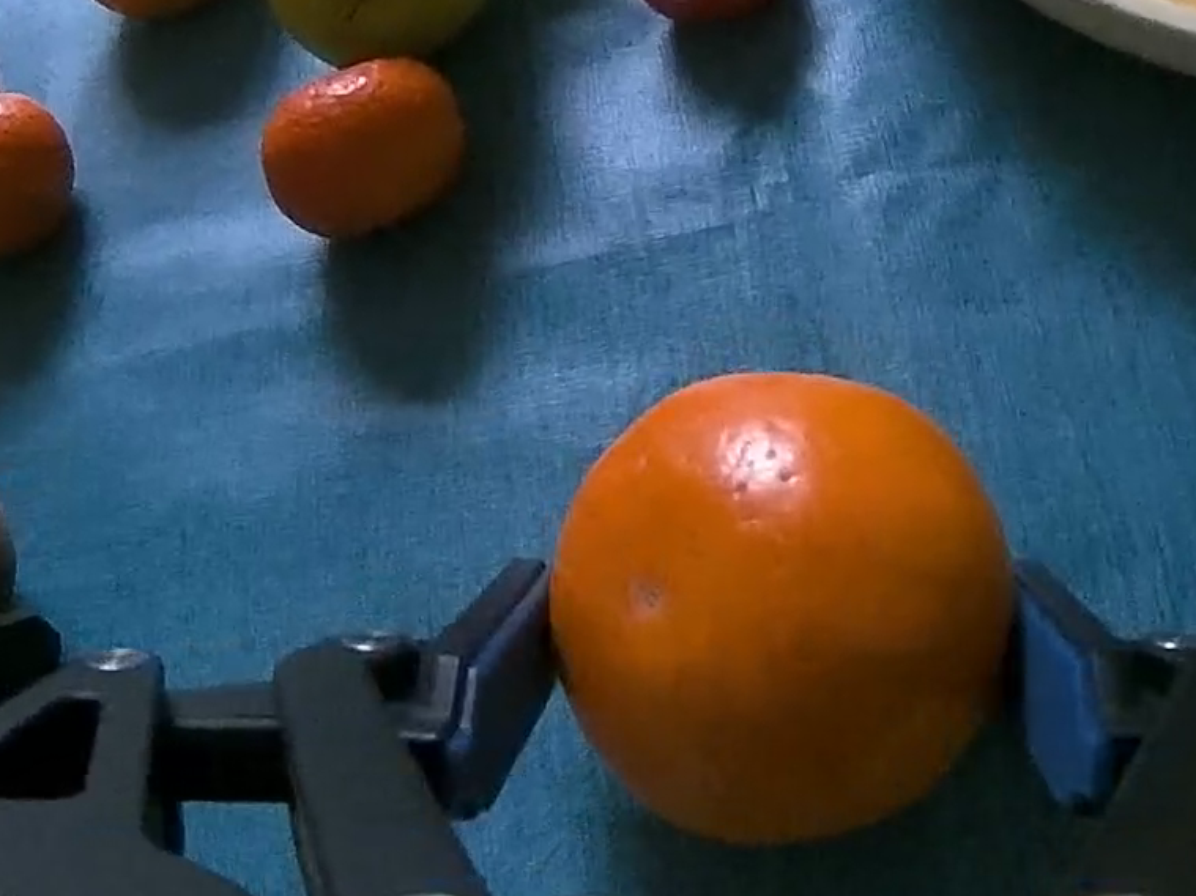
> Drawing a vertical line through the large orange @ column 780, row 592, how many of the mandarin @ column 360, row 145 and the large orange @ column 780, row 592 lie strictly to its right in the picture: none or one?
none
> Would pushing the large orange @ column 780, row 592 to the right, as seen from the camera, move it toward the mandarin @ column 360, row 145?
no
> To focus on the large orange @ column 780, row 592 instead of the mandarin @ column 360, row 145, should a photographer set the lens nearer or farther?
nearer
